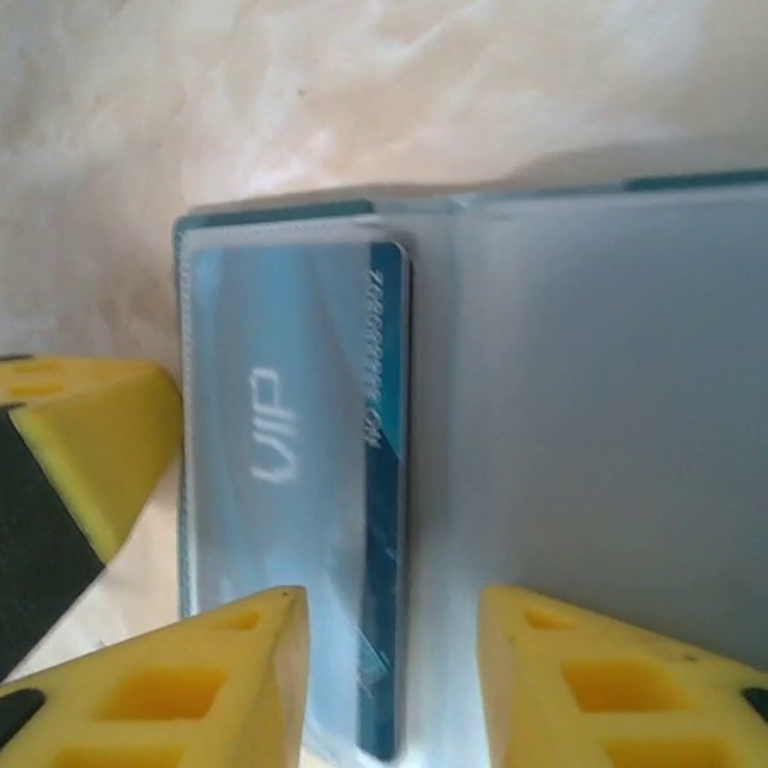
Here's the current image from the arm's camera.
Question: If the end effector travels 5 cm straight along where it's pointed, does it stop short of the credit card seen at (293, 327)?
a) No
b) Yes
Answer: a) No

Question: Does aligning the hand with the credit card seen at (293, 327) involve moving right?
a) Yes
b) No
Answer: b) No

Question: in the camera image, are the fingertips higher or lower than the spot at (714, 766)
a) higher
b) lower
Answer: a) higher

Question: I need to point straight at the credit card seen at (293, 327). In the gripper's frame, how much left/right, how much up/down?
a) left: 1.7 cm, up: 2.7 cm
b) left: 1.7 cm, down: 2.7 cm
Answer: a) left: 1.7 cm, up: 2.7 cm

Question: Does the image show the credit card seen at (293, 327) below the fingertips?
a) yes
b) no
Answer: b) no

